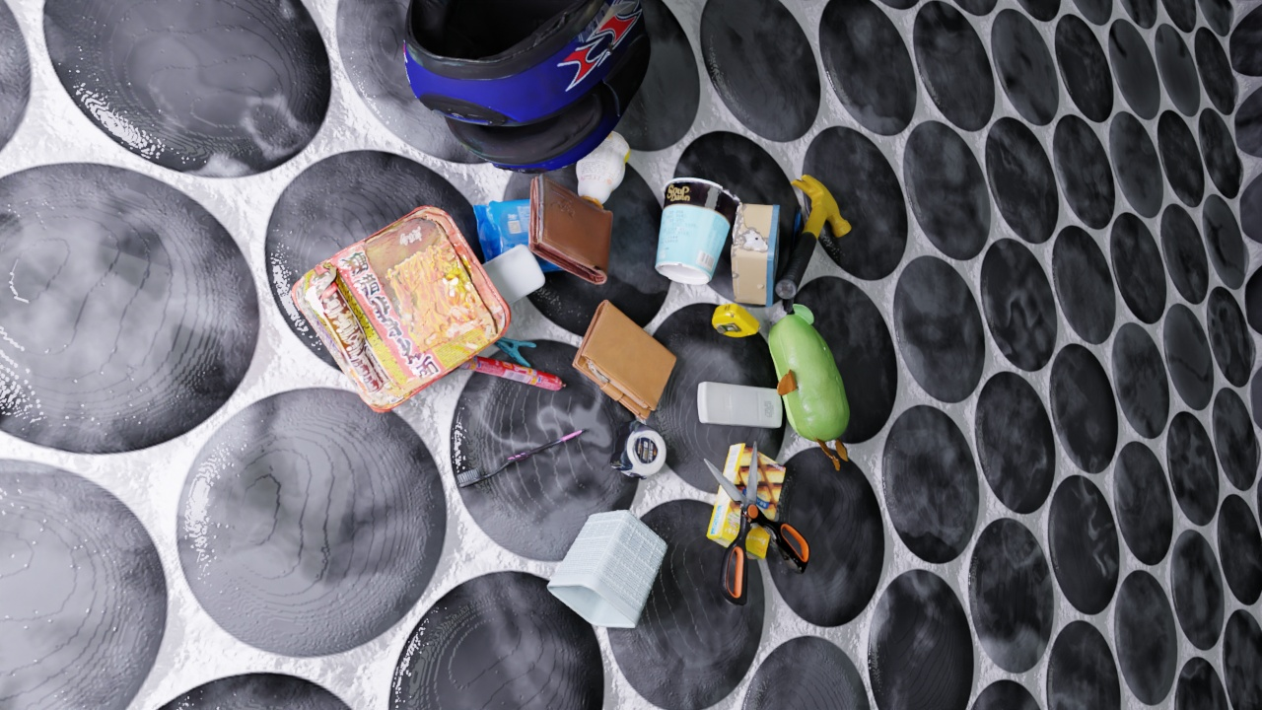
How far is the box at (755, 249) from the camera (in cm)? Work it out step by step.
Edges: (757, 204), (750, 305)
Real size parallel to the image plane ≈ 14.3 cm
Size in pixels = √((757 − 750)² + (305 − 204)²) = 101 px
Focal length ≈ 900 px
Distance = focal length × real size ÷ size in pixels = 900 × 14.3 ÷ 101 = 127.4 cm
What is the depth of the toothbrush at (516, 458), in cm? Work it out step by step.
Edges: (455, 480), (583, 433)
Real size parallel to the image plane ≈ 16.1 cm
Size in pixels = √((583 − 455)² + (480 − 433)²) = 136 px
Distance = focal length × real size ÷ size in pixels = 900 × 16.1 ÷ 136 = 106.5 cm
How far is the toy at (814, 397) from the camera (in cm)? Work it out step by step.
Edges: (785, 315), (839, 470)
Real size parallel to the image plane ≈ 24.1 cm
Size in pixels = √((839 − 785)² + (470 − 315)²) = 164 px
Distance = focal length × real size ÷ size in pixels = 900 × 24.1 ÷ 164 = 132.3 cm
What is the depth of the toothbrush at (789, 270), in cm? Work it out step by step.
Edges: (801, 205), (786, 313)
Real size parallel to the image plane ≈ 17.0 cm
Size in pixels = √((801 − 786)² + (313 − 205)²) = 109 px
Distance = focal length × real size ÷ size in pixels = 900 × 17.0 ÷ 109 = 140.4 cm
